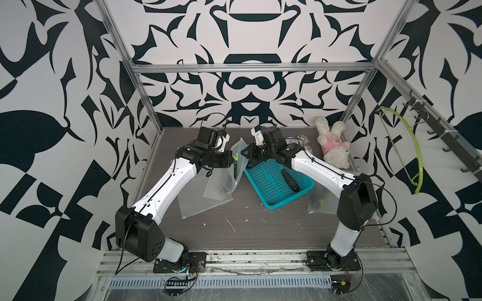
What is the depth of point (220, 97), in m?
1.10
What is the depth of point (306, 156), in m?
0.59
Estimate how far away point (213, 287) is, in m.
0.70
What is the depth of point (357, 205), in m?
0.47
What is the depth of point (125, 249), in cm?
43.4
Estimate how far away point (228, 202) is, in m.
0.91
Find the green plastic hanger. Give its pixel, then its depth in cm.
(418, 180), 67.6 cm
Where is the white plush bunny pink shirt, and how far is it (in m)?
(334, 148), 1.009 m
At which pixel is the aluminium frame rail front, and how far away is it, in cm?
(396, 263), 76.4 cm
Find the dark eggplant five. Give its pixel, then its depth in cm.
(293, 184), 93.1 cm
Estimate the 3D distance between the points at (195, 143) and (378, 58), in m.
0.94
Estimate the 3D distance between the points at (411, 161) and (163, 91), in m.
1.20
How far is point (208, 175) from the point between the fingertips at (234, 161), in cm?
15.7
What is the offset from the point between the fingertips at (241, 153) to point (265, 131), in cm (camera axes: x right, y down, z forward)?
8.8, -8.3, -17.2
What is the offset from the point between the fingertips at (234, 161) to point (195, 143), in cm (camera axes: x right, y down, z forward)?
-11.7, -7.0, -18.3
